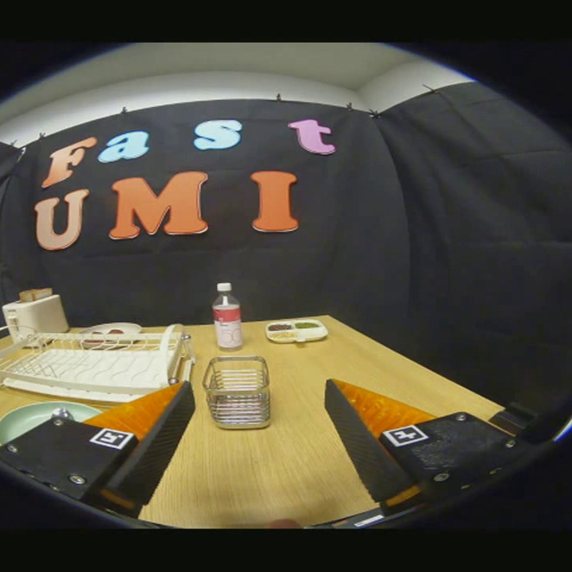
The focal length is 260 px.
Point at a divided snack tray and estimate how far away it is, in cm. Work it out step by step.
Location: (296, 330)
Endpoints: (265, 332), (326, 330)
Apparent size = √((326 - 265)² + (332 - 330)²) = 61 px
Actual size ≈ 16.4 cm
Distance = focal length × actual size / apparent size = 260 × 16.4 / 61 = 69.9 cm
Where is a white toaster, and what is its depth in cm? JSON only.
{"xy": [34, 314], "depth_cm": 55.2}
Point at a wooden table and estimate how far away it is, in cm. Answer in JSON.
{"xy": [284, 469], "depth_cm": 22.7}
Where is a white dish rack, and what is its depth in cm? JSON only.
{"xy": [86, 363], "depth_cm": 48.4}
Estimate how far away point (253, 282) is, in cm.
87.8
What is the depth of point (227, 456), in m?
0.255
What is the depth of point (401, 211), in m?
0.810
